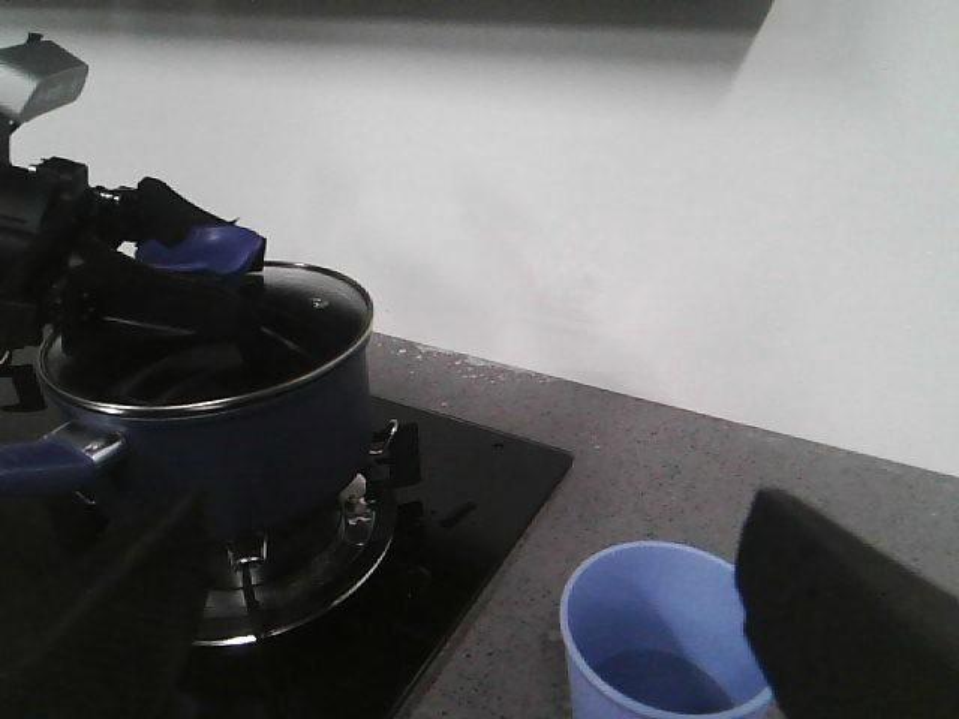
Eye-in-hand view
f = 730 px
axial distance tip to the light blue cup near (651,610)	156 mm
the light blue cup near (651,610) in-plane end effector correction	right 73 mm / down 147 mm
